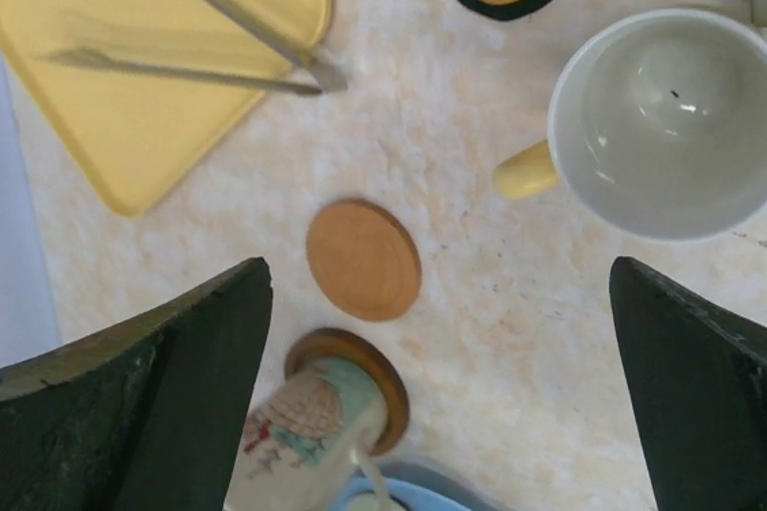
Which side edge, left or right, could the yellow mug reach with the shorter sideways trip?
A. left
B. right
B.
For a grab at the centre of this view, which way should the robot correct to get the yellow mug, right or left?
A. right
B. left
A.
